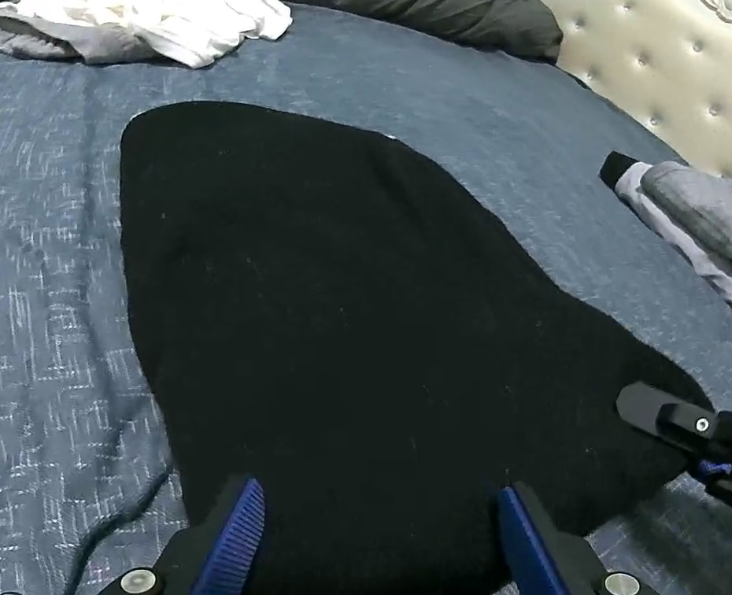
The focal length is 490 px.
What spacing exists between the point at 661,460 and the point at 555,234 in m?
0.272

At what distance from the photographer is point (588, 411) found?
0.174m

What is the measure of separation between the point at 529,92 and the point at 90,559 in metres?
0.881

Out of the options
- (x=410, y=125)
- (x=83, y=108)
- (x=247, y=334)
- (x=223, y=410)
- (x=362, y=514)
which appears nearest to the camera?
(x=362, y=514)

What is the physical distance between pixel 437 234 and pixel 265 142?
11.4cm

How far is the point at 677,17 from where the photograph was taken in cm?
72.5

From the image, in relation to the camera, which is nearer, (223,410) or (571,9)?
(223,410)

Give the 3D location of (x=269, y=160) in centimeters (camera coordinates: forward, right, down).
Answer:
(25.6, -5.3, -7.6)

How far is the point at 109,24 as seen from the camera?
392 mm

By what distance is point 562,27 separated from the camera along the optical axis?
38.59 inches

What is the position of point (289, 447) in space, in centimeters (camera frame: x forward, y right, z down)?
(14.2, -2.4, 4.5)

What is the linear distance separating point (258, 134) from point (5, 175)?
0.548 ft

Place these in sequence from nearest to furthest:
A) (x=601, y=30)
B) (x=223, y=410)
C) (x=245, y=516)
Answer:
(x=245, y=516)
(x=223, y=410)
(x=601, y=30)

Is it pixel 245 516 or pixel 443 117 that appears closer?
pixel 245 516

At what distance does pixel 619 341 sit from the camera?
0.211 m

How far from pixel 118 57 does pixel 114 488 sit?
432 millimetres

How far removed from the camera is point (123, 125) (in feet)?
1.045

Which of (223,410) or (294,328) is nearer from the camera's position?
(223,410)

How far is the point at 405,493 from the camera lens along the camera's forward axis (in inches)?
5.26

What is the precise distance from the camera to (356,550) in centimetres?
11.6

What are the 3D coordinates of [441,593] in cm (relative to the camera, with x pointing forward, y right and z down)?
(11.5, 2.1, 8.1)

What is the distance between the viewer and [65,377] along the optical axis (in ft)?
0.562

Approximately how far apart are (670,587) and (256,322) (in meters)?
0.229
